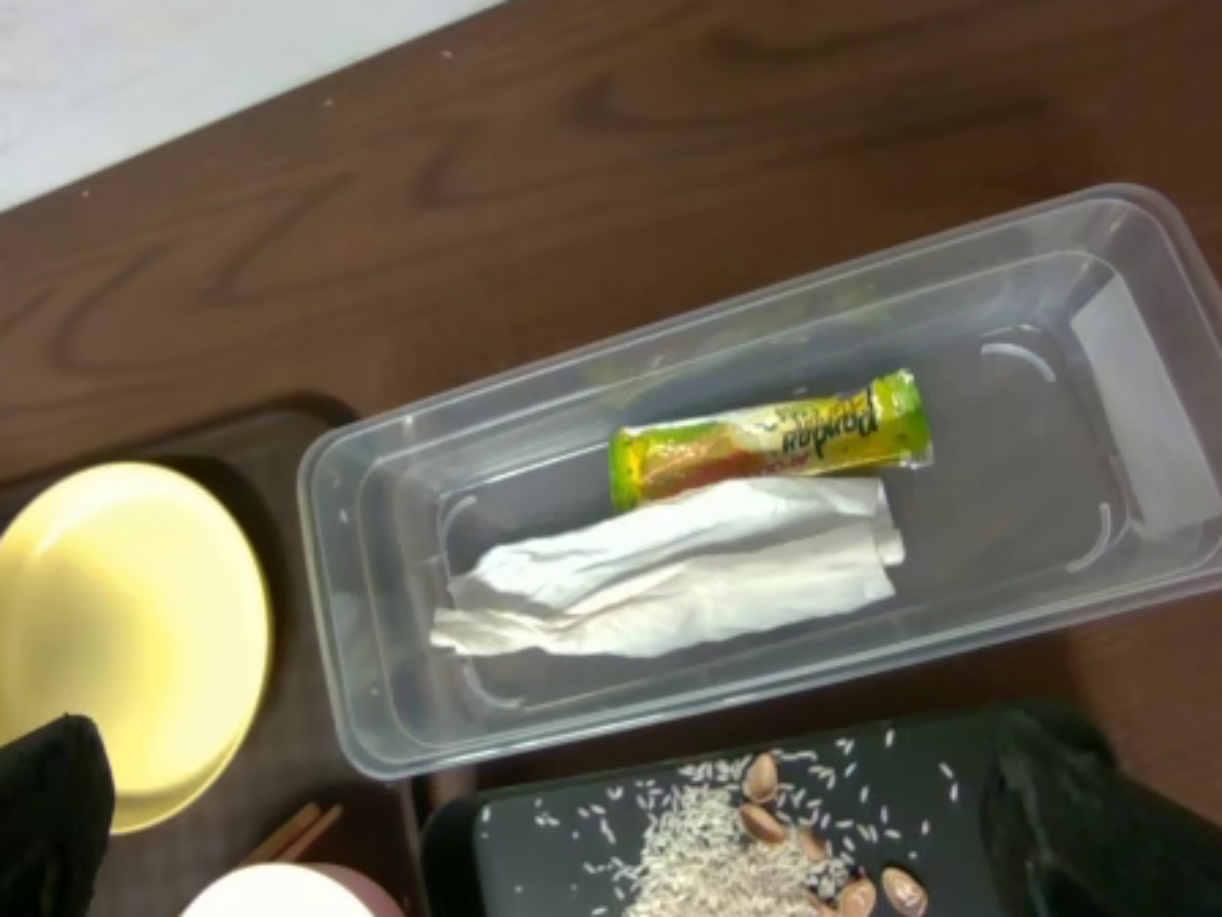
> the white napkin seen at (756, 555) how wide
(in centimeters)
The white napkin seen at (756, 555): about 6.2 cm.
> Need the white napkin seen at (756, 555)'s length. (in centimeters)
Maybe 19.6 cm.
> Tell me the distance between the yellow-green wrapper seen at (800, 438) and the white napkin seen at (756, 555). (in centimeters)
Close to 5.3 cm.
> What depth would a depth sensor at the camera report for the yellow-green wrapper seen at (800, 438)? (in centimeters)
The camera is 36.6 cm from the yellow-green wrapper seen at (800, 438).
